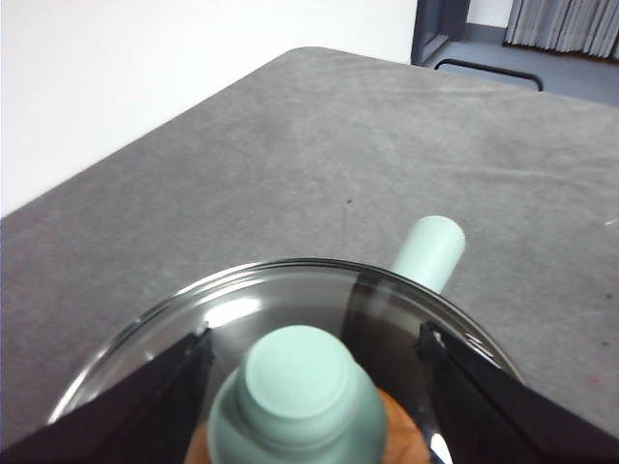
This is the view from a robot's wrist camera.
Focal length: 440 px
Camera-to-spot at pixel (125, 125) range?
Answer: 53.3 cm
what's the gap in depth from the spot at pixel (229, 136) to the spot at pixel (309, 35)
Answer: 26.0 cm
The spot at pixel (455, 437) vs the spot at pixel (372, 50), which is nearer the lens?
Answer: the spot at pixel (455, 437)
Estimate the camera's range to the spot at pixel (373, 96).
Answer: 63.9 cm
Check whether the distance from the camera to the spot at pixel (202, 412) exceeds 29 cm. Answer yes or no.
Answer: no
